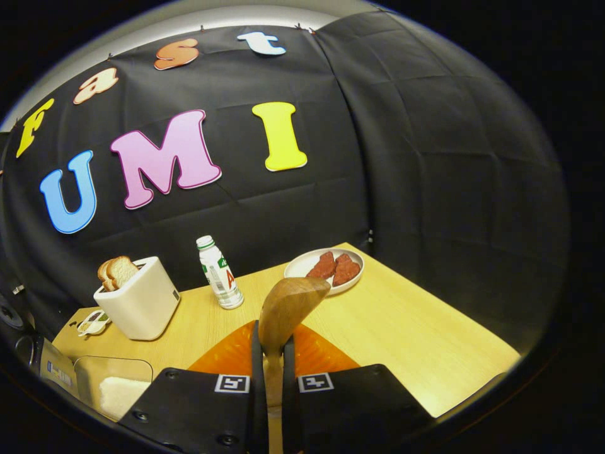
**Question:** Please identify which of point 254,194 and point 423,327 is nearest the camera.
**Answer:** Point 423,327.

**Question:** Taking point 190,87 as the closer one, how much farther is point 379,201?
**Answer:** 30.7 cm.

**Question:** Distance of point 426,139 from the lens?
**Answer:** 58.4 cm.

**Question:** what depth is point 207,212 at
**Answer:** 61.9 cm.

**Question:** What's the range from the camera to point 294,255?
**Answer:** 76.9 cm.

